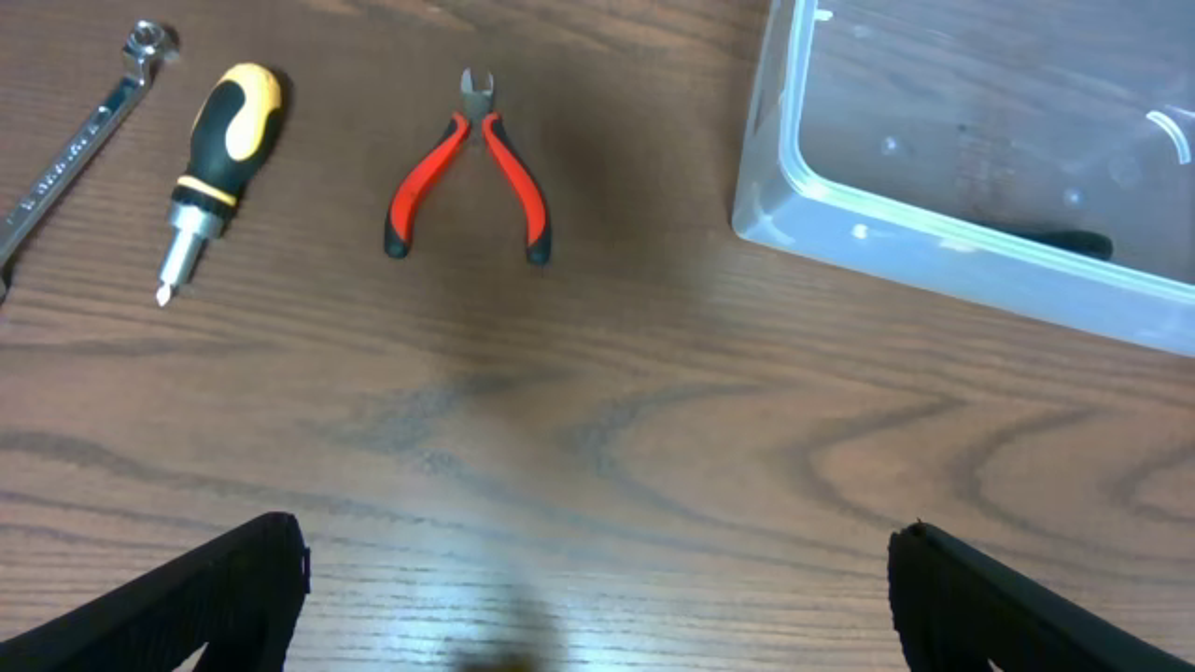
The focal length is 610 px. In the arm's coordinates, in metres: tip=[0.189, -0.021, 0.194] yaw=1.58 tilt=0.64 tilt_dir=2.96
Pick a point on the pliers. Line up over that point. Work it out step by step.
Pliers: at (478, 99)
Going straight down, the gripper lands at: (539, 477)
Gap right in the image ≈ -0.037 m
Gap up in the image ≈ 0.195 m
Image right, in the arm's axes = (cos(yaw), sin(yaw)) = (cos(1.58), sin(1.58)) = (-0.009, 1.000)
Image up, in the arm's axes = (-sin(yaw), cos(yaw)) = (-1.000, -0.009)
Move = gap right * image right + gap up * image up = -0.037 * (-0.009, 1.000) + 0.195 * (-1.000, -0.009) = (-0.195, -0.039) m
New position = tip + move = (0.189, -0.021) + (-0.195, -0.039) = (-0.006, -0.060) m
Length of the move = sqrt((-0.195)^2 + (-0.039)^2) = 0.199 m
Lined up to begin with (within 0.02 m)? 0.199 >= 0.02, so no
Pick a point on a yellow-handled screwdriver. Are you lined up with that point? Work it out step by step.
Yellow-handled screwdriver: at (238, 122)
Going straight down, the gripper lands at: (539, 477)
Gap right in the image ≈ -0.144 m
Gap up in the image ≈ 0.160 m
Image right, in the arm's axes = (cos(yaw), sin(yaw)) = (cos(1.58), sin(1.58)) = (-0.009, 1.000)
Image up, in the arm's axes = (-sin(yaw), cos(yaw)) = (-1.000, -0.009)
Move = gap right * image right + gap up * image up = -0.144 * (-0.009, 1.000) + 0.160 * (-1.000, -0.009) = (-0.159, -0.145) m
New position = tip + move = (0.189, -0.021) + (-0.159, -0.145) = (0.030, -0.166) m
Length of the move = sqrt((-0.159)^2 + (-0.145)^2) = 0.215 m
Lined up (within 0.02 m)? 0.215 >= 0.02, so no
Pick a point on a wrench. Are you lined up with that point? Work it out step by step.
Wrench: at (152, 47)
Going straight down, the gripper lands at: (539, 477)
Gap right in the image ≈ -0.195 m
Gap up in the image ≈ 0.206 m
Image right, in the arm's axes = (cos(yaw), sin(yaw)) = (cos(1.58), sin(1.58)) = (-0.009, 1.000)
Image up, in the arm's axes = (-sin(yaw), cos(yaw)) = (-1.000, -0.009)
Move = gap right * image right + gap up * image up = -0.195 * (-0.009, 1.000) + 0.206 * (-1.000, -0.009) = (-0.204, -0.197) m
New position = tip + move = (0.189, -0.021) + (-0.204, -0.197) = (-0.015, -0.218) m
Length of the move = sqrt((-0.204)^2 + (-0.197)^2) = 0.284 m
Lined up (within 0.02 m)? 0.284 >= 0.02, so no
